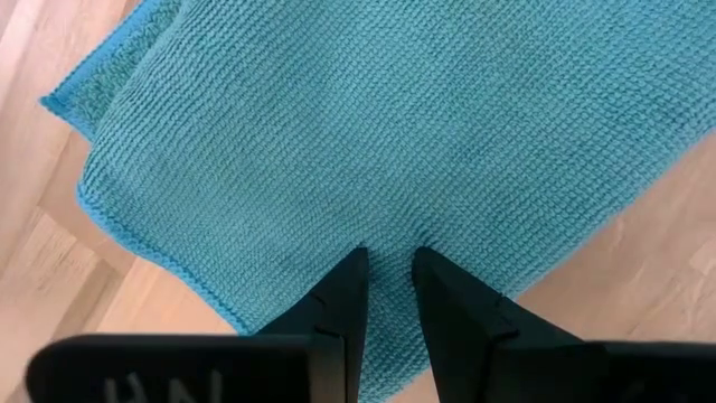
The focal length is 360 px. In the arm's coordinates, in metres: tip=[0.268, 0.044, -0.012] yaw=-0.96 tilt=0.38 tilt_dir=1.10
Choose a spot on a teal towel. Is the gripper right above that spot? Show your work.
Teal towel: pixel (309, 129)
Going straight down, the gripper lands at: (394, 268)
Offset right in the picture ≈ -0.025 m
Offset up in the picture ≈ 0.042 m
Picture right, in the arm's axes = (cos(yaw), sin(yaw)) = (cos(-0.96), sin(-0.96)) = (0.574, -0.819)
Picture up, in the arm's axes = (-sin(yaw), cos(yaw)) = (0.819, 0.574)
Move = offset right * picture right + offset up * picture up = -0.025 * (0.574, -0.819) + 0.042 * (0.819, 0.574) = (0.020, 0.045) m
Goal = tip + move = (0.268, 0.044) + (0.020, 0.045) = (0.288, 0.089) m
Length of the move = sqrt(0.020^2 + 0.045^2) = 0.049 m
Lined up (within 0.02 m)? 0.049 >= 0.02, so no
